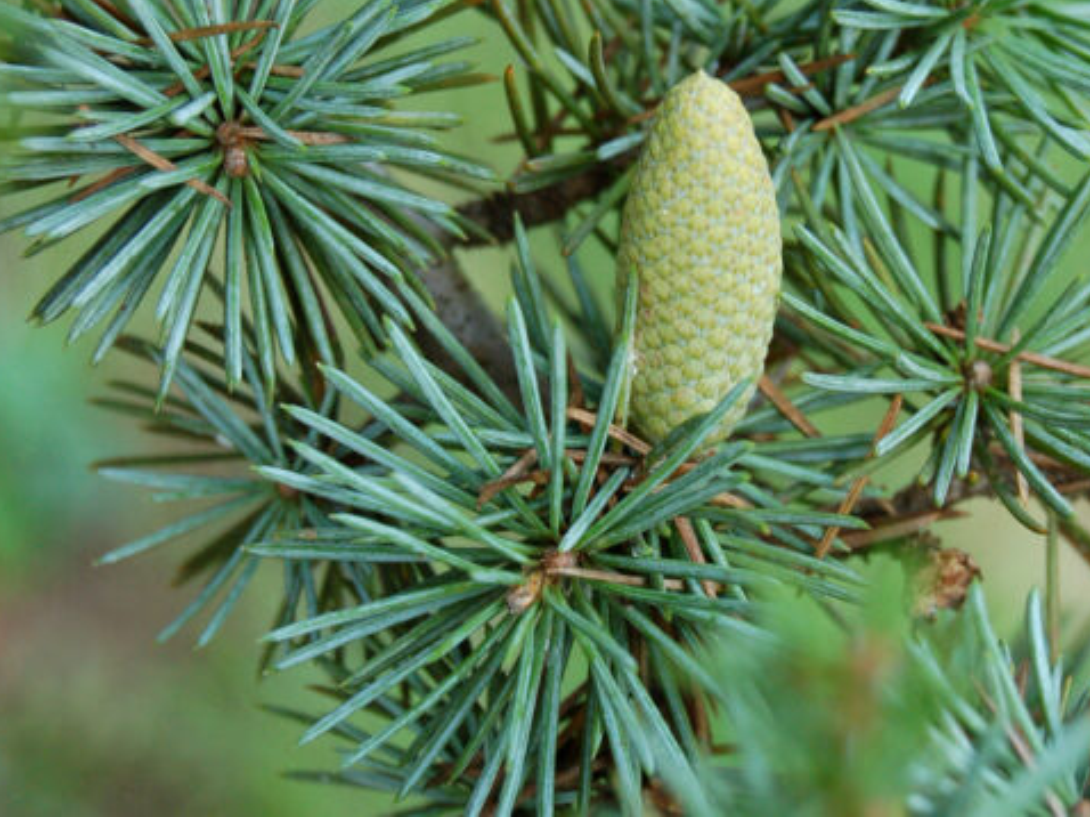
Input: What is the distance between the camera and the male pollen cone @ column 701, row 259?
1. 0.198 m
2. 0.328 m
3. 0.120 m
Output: 1
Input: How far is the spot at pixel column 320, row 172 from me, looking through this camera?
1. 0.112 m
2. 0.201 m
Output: 2
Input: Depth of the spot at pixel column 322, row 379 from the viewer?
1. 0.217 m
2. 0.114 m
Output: 1
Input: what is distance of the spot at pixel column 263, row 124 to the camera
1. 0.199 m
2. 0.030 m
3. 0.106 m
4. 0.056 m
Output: 1
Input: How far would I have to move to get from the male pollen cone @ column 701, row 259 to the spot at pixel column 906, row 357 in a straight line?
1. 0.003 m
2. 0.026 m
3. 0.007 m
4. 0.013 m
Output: 2
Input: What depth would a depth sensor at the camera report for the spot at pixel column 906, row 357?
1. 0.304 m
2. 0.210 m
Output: 2
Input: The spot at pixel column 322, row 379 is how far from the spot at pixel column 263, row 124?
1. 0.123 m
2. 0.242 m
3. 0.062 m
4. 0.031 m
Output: 4
